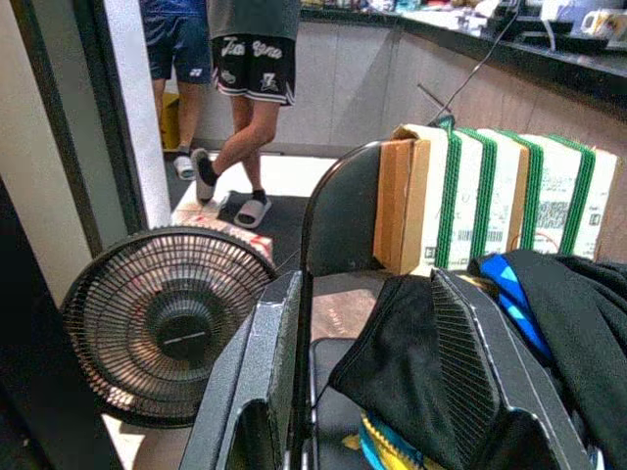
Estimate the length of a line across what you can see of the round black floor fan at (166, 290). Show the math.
Actual span ≈ 31.0 cm
Endpoints: (104, 403), (201, 229)
Apparent span = √((201 - 104)² + (403 - 229)²) = 199 px
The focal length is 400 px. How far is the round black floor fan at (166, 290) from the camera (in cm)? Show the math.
Depth = focal length · actual span / apparent span = 400 · 31.0 / 199 = 62.3 cm
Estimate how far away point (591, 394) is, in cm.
18.6
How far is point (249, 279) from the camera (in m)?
0.612
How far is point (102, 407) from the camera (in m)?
0.607
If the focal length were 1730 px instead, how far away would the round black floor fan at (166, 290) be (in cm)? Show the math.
Depth = focal length · actual span / apparent span = 1730 · 31.0 / 199 = 269.5 cm
